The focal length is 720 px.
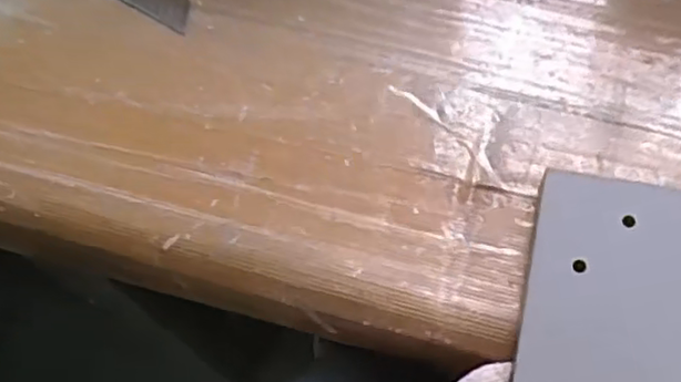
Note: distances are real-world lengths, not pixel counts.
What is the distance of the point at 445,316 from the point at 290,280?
6.0 cm

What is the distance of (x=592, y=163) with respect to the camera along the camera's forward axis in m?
0.283

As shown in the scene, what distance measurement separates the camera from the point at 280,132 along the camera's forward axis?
302mm

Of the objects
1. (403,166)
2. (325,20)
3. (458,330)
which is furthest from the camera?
(325,20)

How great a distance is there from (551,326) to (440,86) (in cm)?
11.3

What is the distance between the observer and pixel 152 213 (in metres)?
0.291

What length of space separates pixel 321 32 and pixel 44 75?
0.397 feet

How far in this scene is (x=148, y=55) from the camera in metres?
0.325

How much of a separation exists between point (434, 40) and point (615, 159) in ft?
0.302

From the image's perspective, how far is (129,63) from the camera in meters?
0.324

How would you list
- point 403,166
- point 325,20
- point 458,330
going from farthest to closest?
point 325,20 > point 403,166 > point 458,330

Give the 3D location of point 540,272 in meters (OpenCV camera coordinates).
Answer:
(0.072, 0.029, 0.254)

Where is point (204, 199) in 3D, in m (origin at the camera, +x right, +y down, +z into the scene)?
(-0.054, 0.004, 0.292)

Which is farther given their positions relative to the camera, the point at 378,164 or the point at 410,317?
the point at 378,164

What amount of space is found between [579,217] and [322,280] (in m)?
0.098

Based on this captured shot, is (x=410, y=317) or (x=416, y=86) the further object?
(x=416, y=86)

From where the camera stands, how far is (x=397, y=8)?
32.5 centimetres

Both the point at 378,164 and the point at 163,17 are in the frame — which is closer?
the point at 378,164

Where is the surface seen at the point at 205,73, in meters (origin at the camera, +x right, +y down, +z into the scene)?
(-0.057, -0.050, 0.318)

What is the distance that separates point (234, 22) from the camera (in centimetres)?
33.0

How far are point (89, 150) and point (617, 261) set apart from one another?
0.213m

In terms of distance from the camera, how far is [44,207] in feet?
0.971

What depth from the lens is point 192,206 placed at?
0.954ft
